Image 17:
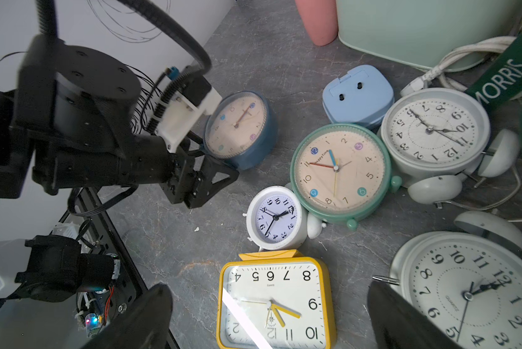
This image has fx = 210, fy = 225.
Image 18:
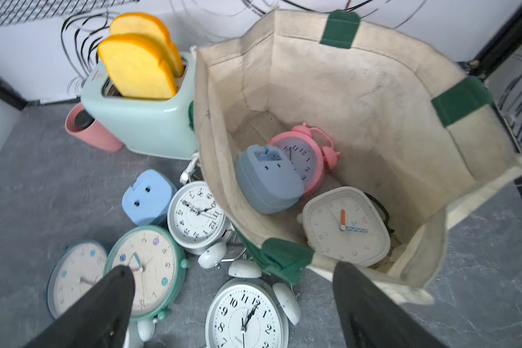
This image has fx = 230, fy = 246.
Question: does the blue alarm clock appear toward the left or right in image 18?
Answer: Left.

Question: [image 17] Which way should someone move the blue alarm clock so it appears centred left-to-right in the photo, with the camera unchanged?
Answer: Left.

